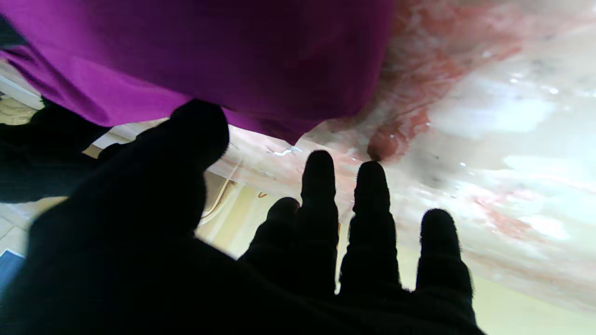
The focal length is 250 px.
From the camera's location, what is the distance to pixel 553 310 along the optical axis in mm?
349

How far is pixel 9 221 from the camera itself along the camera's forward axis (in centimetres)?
53.7

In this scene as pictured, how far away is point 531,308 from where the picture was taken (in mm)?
357

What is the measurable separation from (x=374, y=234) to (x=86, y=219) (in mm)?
97

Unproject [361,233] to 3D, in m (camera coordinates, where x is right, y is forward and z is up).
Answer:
(0.027, 0.111, -0.030)

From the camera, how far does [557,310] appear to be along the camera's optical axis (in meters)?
0.347

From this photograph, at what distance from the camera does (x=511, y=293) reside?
0.372 metres

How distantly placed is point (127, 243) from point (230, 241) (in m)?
0.510

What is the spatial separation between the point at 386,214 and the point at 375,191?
0.041 feet

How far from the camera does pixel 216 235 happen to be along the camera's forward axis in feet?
1.789

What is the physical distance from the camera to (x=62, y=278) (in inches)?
1.92

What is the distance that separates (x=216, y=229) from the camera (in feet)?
1.806

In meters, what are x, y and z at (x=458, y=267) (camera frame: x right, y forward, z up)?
(0.068, 0.108, -0.044)

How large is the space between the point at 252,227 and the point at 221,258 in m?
0.494

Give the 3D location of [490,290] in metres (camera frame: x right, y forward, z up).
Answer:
(0.288, 0.383, -0.192)

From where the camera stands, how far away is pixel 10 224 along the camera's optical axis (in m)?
0.535
